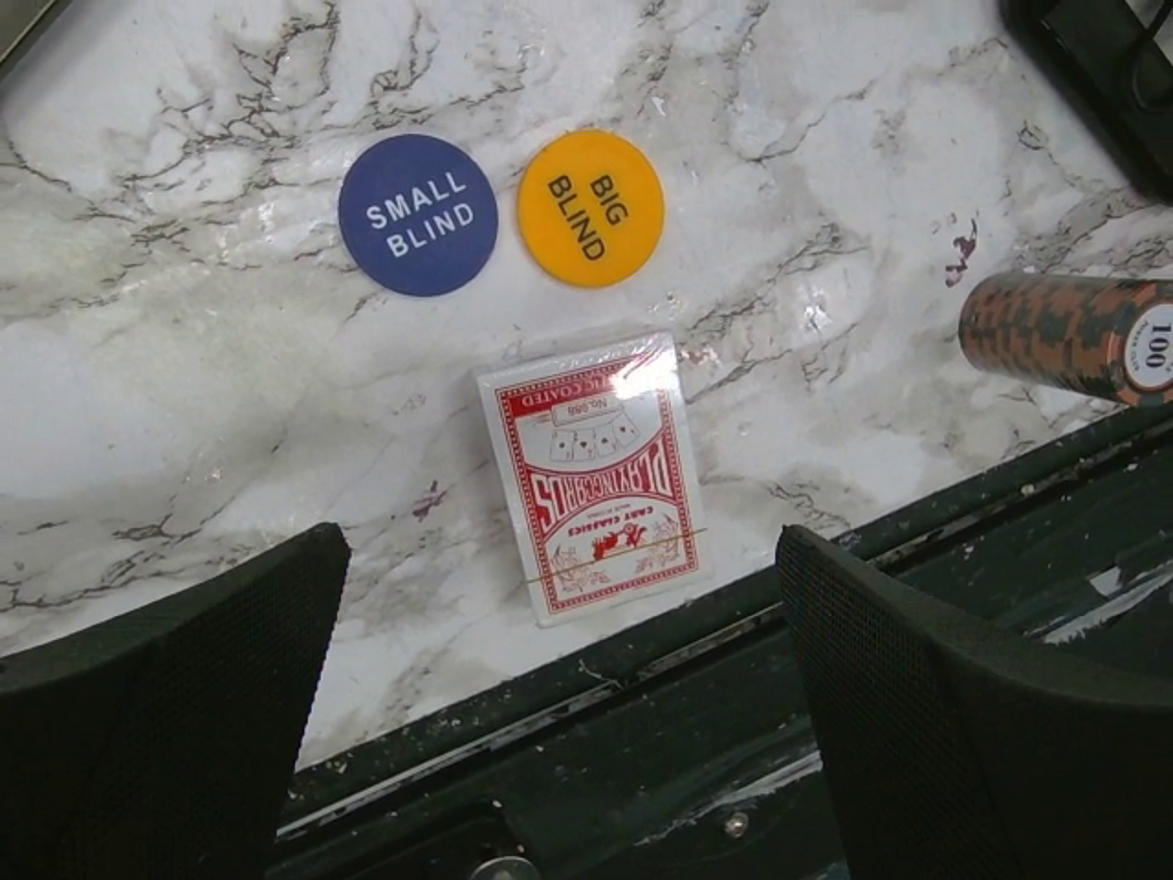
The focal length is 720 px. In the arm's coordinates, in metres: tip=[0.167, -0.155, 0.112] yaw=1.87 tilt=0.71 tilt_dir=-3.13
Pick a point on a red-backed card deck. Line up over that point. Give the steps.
Red-backed card deck: at (589, 429)
Going straight down, the gripper lands at: (507, 457)
Error right in the picture ≈ 0.027 m
Error up in the picture ≈ 0.009 m
Picture right, in the arm's axes = (cos(yaw), sin(yaw)) = (cos(1.87), sin(1.87)) = (-0.295, 0.956)
Picture up, in the arm's axes = (-sin(yaw), cos(yaw)) = (-0.956, -0.295)
Move = error right × picture right + error up × picture up = 0.027 × (-0.295, 0.956) + 0.009 × (-0.956, -0.295) = (-0.017, 0.023) m
New position = tip + move = (0.167, -0.155) + (-0.017, 0.023) = (0.150, -0.132) m
Length of the move = √((-0.017)² + 0.023²) = 0.029 m
Lined up before the move (within 0.02 m)? 0.029 ≥ 0.02, so no
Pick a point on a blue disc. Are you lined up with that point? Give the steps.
Blue disc: at (416, 202)
Going straight down, the gripper lands at: (507, 457)
Error right in the picture ≈ -0.025 m
Error up in the picture ≈ 0.079 m
Picture right, in the arm's axes = (cos(yaw), sin(yaw)) = (cos(1.87), sin(1.87)) = (-0.295, 0.956)
Picture up, in the arm's axes = (-sin(yaw), cos(yaw)) = (-0.956, -0.295)
Move = error right × picture right + error up × picture up = -0.025 × (-0.295, 0.956) + 0.079 × (-0.956, -0.295) = (-0.068, -0.047) m
New position = tip + move = (0.167, -0.155) + (-0.068, -0.047) = (0.099, -0.202) m
Length of the move = √((-0.068)² + (-0.047)²) = 0.083 m
Lined up (within 0.02 m)? 0.083 ≥ 0.02, so no
